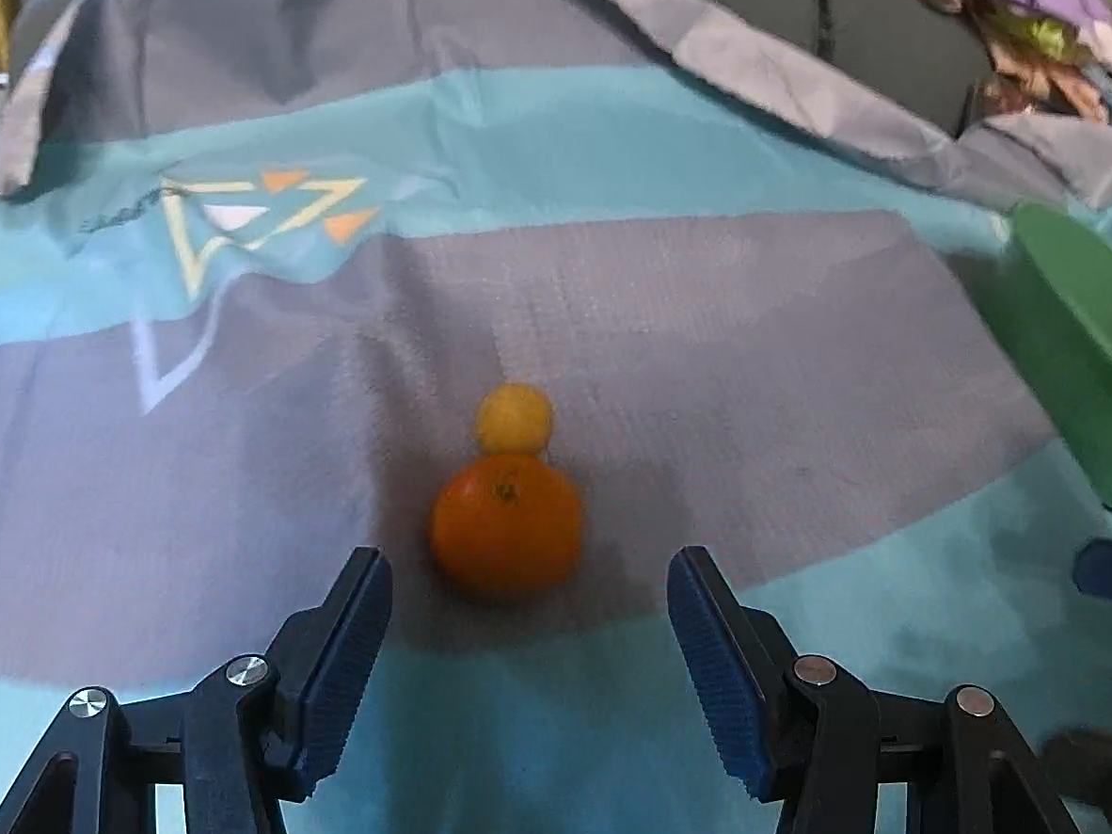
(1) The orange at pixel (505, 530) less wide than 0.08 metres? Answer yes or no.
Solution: Yes
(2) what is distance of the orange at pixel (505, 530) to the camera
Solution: Roughly 0.147 metres
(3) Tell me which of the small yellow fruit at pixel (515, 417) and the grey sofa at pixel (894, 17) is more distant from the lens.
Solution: The grey sofa
